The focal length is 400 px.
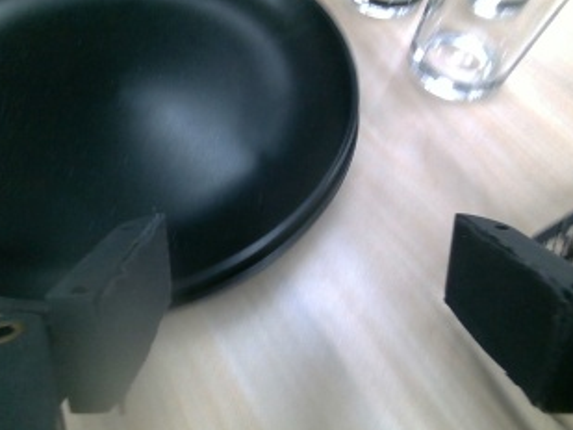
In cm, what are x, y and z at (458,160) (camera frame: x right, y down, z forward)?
(8.8, -2.8, 20.9)

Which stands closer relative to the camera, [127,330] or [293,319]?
[127,330]

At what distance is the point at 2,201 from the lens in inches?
5.96

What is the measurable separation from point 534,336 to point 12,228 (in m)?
0.163

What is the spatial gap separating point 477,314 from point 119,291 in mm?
72

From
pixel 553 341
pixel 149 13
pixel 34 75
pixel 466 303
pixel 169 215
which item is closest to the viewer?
pixel 553 341

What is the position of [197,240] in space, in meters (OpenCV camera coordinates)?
(-0.033, 0.009, 0.149)

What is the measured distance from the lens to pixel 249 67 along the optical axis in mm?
203

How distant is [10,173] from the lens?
159 millimetres

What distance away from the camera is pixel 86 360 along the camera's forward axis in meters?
0.064

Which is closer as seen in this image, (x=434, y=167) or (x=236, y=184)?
(x=236, y=184)

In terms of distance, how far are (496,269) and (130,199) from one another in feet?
0.431

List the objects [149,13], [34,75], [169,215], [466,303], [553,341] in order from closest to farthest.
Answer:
[553,341] → [466,303] → [169,215] → [34,75] → [149,13]

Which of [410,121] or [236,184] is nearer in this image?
[236,184]

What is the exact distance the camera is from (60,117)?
0.179 m

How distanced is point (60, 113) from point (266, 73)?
9.9 cm

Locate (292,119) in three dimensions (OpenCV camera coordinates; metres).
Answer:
(0.002, -0.044, 0.184)

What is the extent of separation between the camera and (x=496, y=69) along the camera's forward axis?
0.211 meters

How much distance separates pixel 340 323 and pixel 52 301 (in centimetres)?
12.1

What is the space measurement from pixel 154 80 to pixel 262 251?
0.114 meters

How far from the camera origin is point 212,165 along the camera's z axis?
6.80 inches

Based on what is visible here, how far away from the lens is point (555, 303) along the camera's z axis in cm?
6.6

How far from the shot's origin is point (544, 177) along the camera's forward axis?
8.23 inches
